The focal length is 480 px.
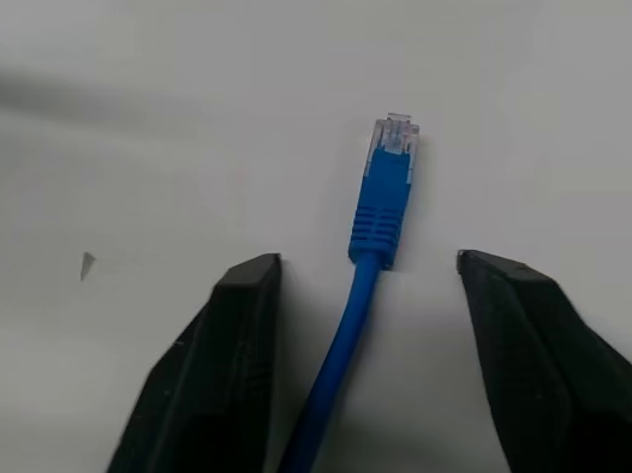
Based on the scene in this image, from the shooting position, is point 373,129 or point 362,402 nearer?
point 362,402

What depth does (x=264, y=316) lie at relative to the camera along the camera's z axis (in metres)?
0.087

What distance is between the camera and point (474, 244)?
0.110m

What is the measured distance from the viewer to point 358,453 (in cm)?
8.7

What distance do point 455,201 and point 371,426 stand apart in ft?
0.189

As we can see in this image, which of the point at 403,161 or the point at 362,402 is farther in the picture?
the point at 403,161

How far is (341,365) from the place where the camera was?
0.300 ft

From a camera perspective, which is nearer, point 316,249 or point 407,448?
point 407,448

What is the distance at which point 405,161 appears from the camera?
0.117 metres

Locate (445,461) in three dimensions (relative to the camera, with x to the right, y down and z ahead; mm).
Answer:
(23, 40, 85)

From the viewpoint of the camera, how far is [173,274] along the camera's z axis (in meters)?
0.110

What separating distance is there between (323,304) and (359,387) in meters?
0.019

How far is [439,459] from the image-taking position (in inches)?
3.35

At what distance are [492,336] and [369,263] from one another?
3.0 cm

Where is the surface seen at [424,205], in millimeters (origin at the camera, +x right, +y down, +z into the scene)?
(27, -8, 117)

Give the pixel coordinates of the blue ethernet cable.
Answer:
[359, 298]

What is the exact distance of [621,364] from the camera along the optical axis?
64mm
